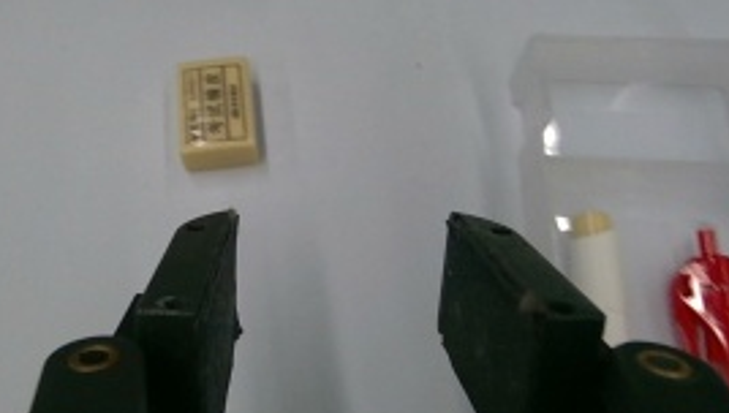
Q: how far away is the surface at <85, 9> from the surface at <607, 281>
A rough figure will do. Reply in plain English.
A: The vector from the surface at <607, 281> to the surface at <85, 9> has a length of 7in.
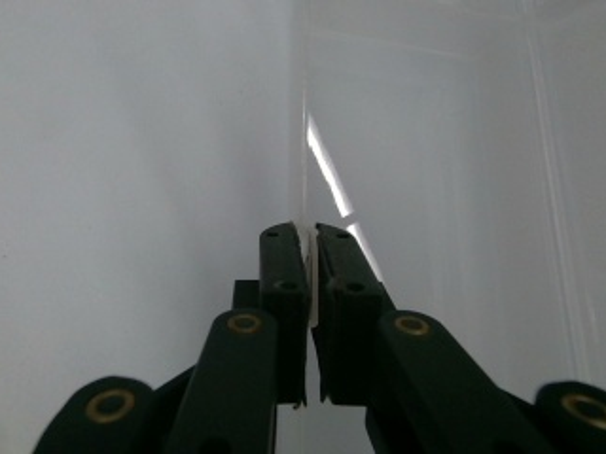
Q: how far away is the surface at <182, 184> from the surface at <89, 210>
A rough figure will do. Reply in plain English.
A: The vector from the surface at <89, 210> to the surface at <182, 184> has a length of 1in.
